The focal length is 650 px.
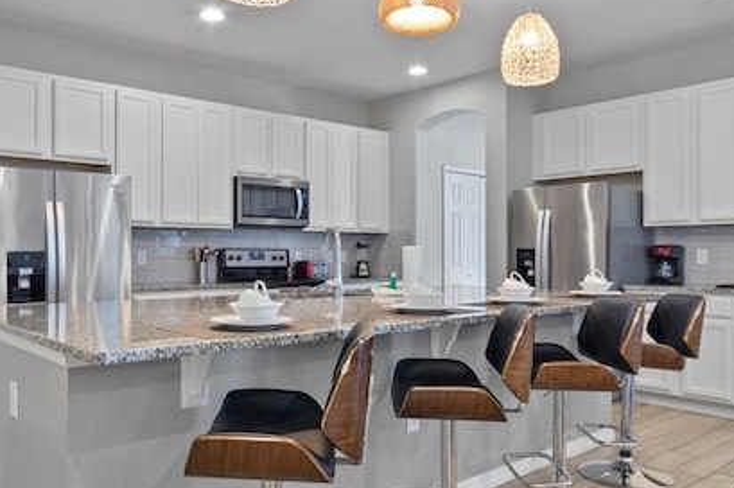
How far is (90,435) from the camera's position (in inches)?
71.9

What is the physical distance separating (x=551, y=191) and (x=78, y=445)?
14.5ft

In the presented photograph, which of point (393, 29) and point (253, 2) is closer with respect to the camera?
point (253, 2)

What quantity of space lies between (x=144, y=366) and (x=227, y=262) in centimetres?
359

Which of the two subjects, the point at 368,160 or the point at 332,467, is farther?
the point at 368,160

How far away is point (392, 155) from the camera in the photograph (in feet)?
22.3

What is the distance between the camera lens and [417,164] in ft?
21.6

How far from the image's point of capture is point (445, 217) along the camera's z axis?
7.02 meters

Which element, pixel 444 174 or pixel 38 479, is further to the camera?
pixel 444 174

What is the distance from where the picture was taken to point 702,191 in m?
5.06

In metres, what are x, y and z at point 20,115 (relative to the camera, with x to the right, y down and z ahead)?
(-2.35, -0.87, 4.20)

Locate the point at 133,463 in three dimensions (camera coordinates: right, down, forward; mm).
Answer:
(-711, 670, 1922)

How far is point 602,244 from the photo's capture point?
16.8ft

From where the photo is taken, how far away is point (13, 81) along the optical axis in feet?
13.7

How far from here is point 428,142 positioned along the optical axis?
22.1 feet

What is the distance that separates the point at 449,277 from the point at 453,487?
15.8 feet

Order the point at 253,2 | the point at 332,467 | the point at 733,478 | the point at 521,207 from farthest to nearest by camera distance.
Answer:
the point at 521,207, the point at 733,478, the point at 253,2, the point at 332,467

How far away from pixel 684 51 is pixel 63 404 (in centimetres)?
536

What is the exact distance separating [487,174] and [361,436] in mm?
4619

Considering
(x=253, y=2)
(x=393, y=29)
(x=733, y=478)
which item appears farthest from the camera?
(x=733, y=478)

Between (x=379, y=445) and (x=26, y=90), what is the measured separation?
3.40 metres

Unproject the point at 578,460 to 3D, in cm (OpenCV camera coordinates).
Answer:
(114, 118, 364)

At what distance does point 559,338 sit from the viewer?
362cm
